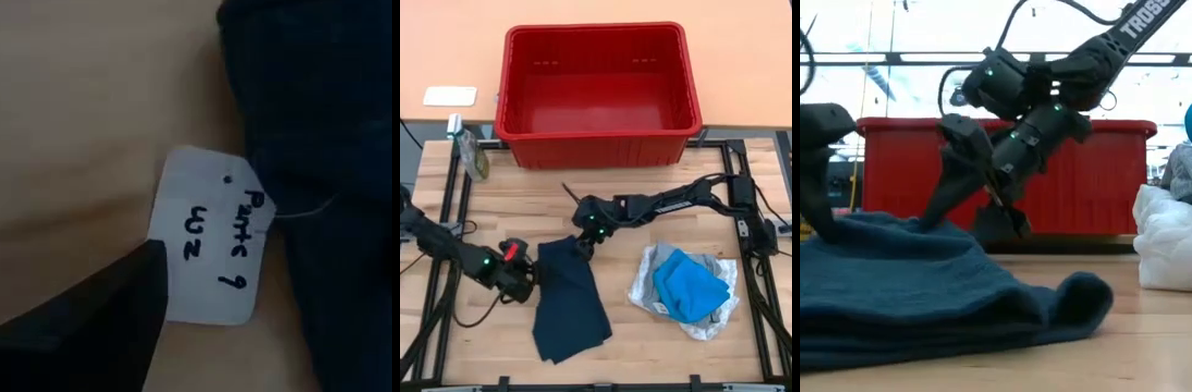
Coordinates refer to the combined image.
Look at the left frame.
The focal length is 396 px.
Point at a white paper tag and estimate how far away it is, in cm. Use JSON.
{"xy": [215, 251], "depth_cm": 10.8}
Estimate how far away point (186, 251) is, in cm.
10.6
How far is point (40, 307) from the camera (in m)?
0.066
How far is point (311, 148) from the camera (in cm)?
9.5
